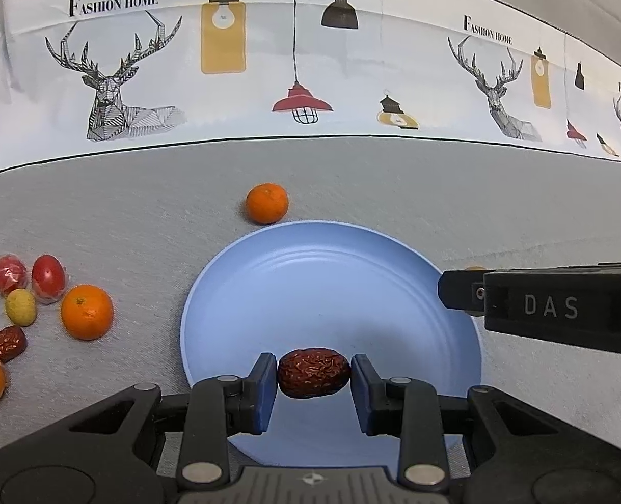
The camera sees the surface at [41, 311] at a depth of 23.0 cm.
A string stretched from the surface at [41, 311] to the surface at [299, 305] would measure 19.8 cm.
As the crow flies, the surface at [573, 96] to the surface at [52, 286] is 97.5 cm.
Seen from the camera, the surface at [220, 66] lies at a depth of 45.1 cm.
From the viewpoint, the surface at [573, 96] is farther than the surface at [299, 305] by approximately 39.1 cm.
